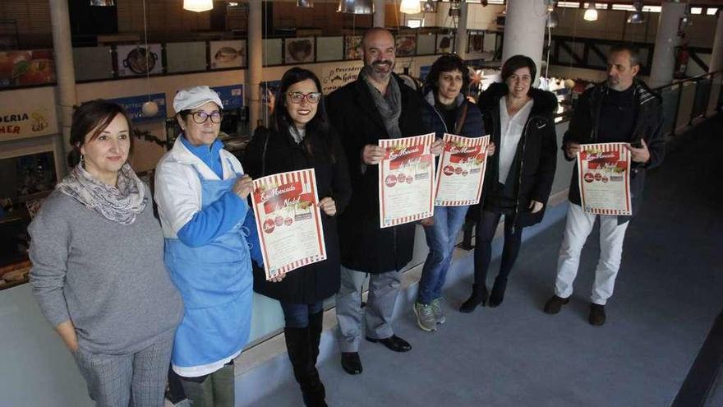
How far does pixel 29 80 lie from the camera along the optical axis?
1031 centimetres

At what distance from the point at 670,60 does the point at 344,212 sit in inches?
542

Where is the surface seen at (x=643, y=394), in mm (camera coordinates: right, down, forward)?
(1520, 1027, 3307)

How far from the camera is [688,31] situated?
21.2 metres

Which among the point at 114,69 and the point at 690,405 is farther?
the point at 114,69

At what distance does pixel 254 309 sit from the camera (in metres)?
3.06

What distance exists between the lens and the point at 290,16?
1902 cm

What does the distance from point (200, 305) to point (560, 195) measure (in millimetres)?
4752

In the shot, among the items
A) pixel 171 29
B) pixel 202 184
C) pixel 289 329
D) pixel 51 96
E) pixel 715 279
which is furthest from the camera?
pixel 171 29

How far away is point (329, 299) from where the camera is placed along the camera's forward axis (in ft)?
11.7

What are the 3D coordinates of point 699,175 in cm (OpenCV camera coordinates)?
(424, -35, 770)

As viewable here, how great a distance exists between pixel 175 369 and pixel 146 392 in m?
0.19

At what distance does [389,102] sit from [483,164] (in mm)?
869

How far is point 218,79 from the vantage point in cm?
1328

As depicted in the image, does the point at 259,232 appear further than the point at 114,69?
No

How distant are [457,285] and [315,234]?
206 cm

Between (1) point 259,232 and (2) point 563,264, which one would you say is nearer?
(1) point 259,232

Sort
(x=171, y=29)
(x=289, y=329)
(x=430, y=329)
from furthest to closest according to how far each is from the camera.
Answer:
(x=171, y=29), (x=430, y=329), (x=289, y=329)

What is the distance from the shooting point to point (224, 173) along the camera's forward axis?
2.29 metres

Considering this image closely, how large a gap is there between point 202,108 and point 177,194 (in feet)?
1.02

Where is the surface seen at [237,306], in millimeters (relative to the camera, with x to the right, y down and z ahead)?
(-478, 394, 2357)

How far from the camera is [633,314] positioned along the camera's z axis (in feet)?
13.7

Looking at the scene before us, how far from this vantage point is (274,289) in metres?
2.71
